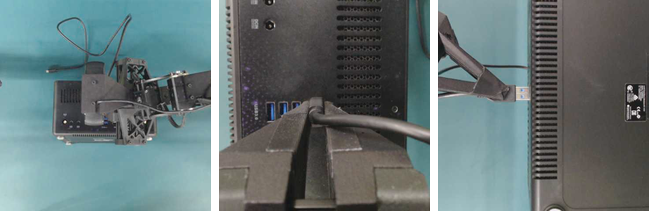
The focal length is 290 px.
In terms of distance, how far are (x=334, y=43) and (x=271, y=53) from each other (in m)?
0.04

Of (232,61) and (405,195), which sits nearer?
(405,195)

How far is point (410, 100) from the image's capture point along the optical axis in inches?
15.54

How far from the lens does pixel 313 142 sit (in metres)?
0.19

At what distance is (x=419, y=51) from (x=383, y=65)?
22.1cm

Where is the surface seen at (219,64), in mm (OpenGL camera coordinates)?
(-129, 50, -351)

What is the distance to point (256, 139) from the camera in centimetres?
10.0

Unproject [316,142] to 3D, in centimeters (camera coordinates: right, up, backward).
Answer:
(-0.6, -2.5, -19.3)

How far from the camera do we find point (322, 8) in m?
0.18

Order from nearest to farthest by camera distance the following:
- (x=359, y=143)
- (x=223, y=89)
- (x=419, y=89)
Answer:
(x=359, y=143)
(x=223, y=89)
(x=419, y=89)

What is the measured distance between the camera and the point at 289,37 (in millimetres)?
181

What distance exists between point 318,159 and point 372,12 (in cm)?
10.4

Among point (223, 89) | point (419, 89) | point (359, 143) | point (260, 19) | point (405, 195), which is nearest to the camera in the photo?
point (405, 195)

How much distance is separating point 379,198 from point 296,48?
12.9 cm

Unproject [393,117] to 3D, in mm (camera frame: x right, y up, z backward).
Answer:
(47, -8, -195)

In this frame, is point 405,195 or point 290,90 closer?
point 405,195

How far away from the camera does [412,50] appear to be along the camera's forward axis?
0.39 metres

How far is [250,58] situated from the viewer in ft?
0.59

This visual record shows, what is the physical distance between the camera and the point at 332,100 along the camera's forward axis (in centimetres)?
18.9

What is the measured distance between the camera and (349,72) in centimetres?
18.9

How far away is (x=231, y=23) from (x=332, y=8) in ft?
0.21

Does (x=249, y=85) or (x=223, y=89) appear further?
(x=223, y=89)
